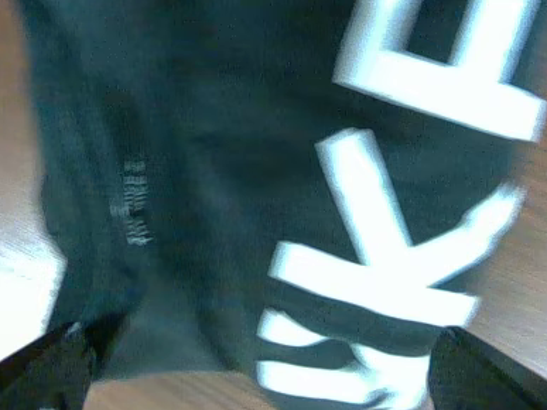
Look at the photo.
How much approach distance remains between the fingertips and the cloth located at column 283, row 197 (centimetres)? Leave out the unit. 7.6
